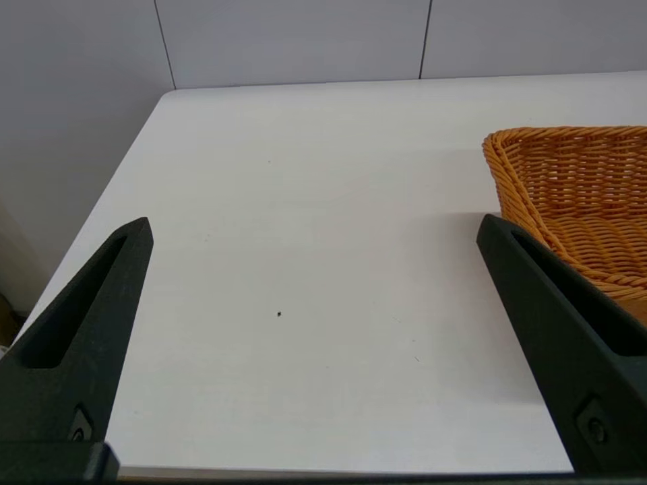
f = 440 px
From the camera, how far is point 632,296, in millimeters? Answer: Close to 263 mm.
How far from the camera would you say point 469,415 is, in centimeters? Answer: It's 30.0 cm away.
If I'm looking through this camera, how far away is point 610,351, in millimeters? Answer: Somewhere near 80 mm.
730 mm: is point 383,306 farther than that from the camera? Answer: no
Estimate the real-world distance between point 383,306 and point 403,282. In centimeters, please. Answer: I'd say 3.4 cm.
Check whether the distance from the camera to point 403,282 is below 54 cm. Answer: yes
